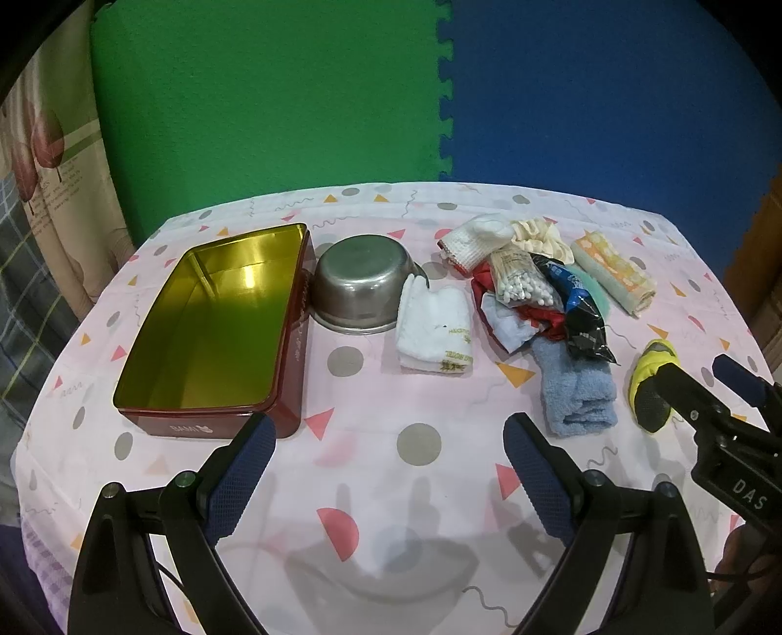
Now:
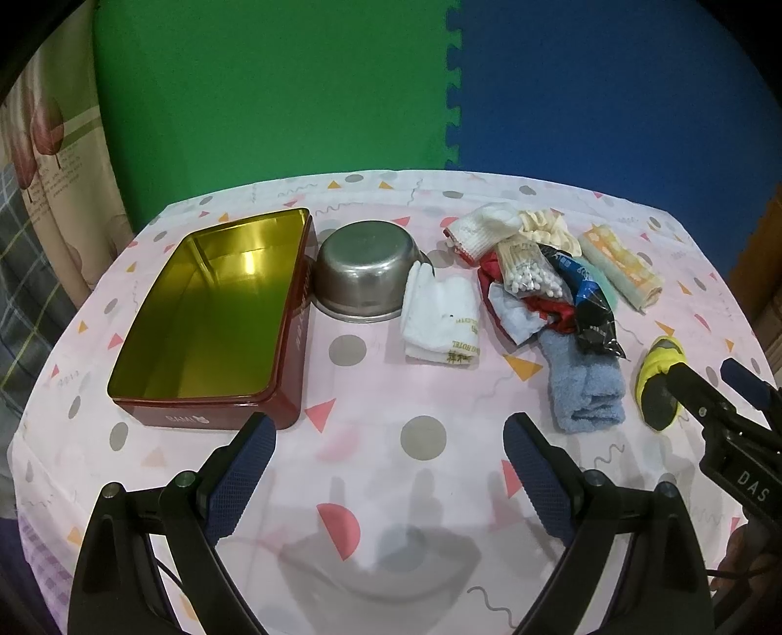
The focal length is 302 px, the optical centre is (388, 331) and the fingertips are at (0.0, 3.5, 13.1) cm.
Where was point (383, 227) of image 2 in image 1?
[378, 241]
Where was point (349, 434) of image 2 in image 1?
[347, 441]
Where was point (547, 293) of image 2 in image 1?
[537, 301]
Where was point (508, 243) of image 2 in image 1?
[500, 253]
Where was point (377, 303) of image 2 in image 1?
[373, 315]
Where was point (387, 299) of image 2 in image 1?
[382, 311]
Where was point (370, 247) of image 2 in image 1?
[365, 261]
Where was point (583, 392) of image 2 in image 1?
[573, 397]
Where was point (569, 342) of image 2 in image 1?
[560, 349]
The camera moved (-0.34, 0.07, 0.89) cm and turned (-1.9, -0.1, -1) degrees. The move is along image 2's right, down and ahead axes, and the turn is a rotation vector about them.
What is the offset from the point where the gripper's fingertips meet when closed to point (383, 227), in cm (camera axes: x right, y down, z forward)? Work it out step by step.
Match in image 1: (378, 241)
Lens distortion: small
Corrected for the turn = (378, 241) rotated by (1.9, 0.1, 1) degrees = (380, 230)
Disparity in x = 380 - 383 = -3 px, too small to triangulate
Estimated depth ≈ 29.2 cm
Right of the camera ≈ -0.6 cm
Down from the camera ≈ -10.5 cm
From the fingertips = (right, down, depth) - fingertips = (-0.6, -10.5, 29.2) - (0.0, 3.5, 13.1) = (-0.6, -14.0, 16.1) cm
Between the fingers? no
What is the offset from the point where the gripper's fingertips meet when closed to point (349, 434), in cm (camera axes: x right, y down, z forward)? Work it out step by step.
Match in image 1: (347, 441)
Lens distortion: small
Corrected for the turn = (347, 441) rotated by (1.9, 0.1, 1) degrees = (346, 429)
Disparity in y = 429 - 434 = -5 px, too small to triangulate
Estimated depth ≈ 20.0 cm
Right of the camera ≈ -2.7 cm
Down from the camera ≈ 7.2 cm
From the fingertips = (right, down, depth) - fingertips = (-2.7, 7.2, 20.0) - (0.0, 3.5, 13.1) = (-2.7, 3.7, 6.9) cm
Between the fingers? no
